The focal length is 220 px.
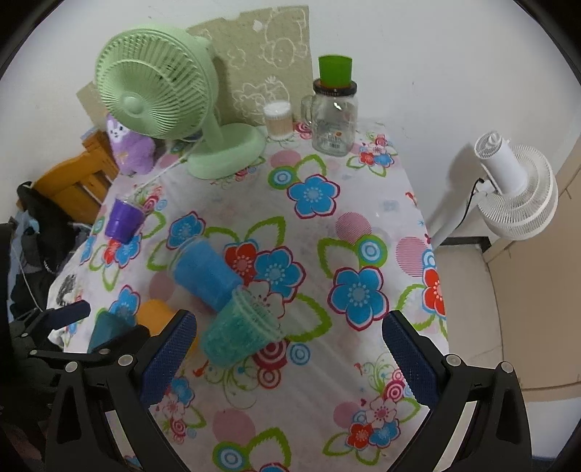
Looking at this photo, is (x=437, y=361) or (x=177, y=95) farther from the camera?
(x=177, y=95)

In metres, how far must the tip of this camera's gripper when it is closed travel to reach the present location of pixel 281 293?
0.16

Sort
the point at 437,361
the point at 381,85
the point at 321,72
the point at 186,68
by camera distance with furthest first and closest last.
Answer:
the point at 381,85 → the point at 321,72 → the point at 186,68 → the point at 437,361

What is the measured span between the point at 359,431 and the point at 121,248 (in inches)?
19.67

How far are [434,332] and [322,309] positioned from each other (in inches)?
6.23

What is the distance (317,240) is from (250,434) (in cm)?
28.1

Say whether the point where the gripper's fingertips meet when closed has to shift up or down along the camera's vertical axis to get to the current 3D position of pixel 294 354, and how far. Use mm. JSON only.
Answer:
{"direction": "down", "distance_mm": 91}

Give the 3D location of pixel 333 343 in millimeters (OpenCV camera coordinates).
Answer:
(54, 115, 249)

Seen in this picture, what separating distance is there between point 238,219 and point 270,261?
0.307 feet

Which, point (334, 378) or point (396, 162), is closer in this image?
point (334, 378)

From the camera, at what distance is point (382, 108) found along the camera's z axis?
1.362 ft

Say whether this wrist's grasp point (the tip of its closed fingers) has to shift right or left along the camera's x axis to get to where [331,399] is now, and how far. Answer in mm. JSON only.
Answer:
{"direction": "right", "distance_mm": 50}

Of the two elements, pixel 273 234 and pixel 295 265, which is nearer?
pixel 295 265

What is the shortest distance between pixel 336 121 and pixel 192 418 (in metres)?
0.50

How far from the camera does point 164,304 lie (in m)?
0.26

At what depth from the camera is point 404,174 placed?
0.36m

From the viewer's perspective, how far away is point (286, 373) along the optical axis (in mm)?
239

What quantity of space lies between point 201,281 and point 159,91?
24.4 centimetres

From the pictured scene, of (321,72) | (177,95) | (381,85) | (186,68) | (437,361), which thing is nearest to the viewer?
(437,361)

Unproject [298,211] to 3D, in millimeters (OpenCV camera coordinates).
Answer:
(15, -57, 342)

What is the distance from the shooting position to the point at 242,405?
0.22 metres

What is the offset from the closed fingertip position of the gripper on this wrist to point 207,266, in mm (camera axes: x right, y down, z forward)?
(-97, -15, 122)

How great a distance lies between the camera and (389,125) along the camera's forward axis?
1.494ft

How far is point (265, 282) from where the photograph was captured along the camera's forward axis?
0.970 feet

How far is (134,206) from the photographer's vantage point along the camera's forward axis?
13.26 inches

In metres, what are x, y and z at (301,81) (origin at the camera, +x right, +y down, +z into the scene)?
(0.026, -0.350, 0.372)

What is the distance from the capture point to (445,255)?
101.7 centimetres
